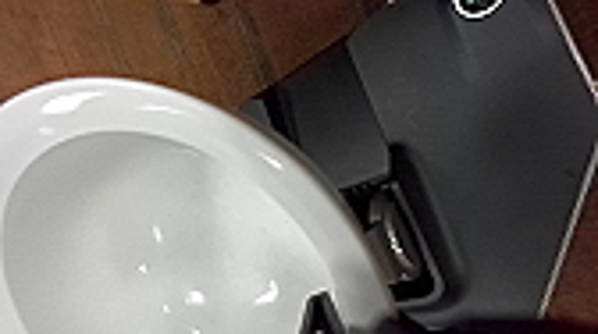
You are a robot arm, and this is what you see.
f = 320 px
The white bowl at (133, 222) is at a depth of 17 centimeters.
Of the spot at pixel (589, 190) and the spot at pixel (23, 62), the more remote from the camera is the spot at pixel (23, 62).
Seen from the camera, the spot at pixel (553, 15) lies at a depth of 34 centimeters.
The z-distance from the camera to the spot at pixel (279, 264) is 16 centimeters.
Looking through the camera, the spot at pixel (300, 147) is about 60 centimeters away.
Measured from the camera, the spot at pixel (236, 40) is 91 centimeters away.
